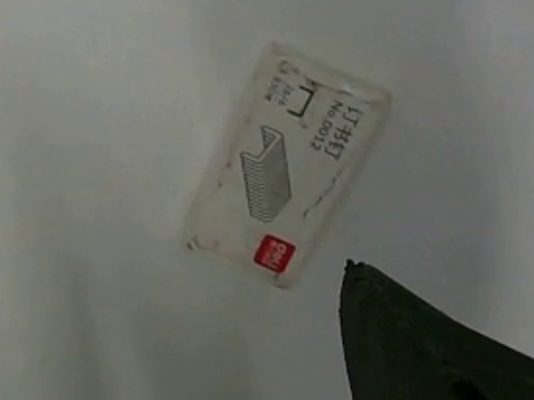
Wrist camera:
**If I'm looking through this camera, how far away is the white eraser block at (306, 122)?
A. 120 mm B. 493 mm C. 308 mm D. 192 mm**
D

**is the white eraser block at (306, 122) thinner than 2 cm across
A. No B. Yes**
A

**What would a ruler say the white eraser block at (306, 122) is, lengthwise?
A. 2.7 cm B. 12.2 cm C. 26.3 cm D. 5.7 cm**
D

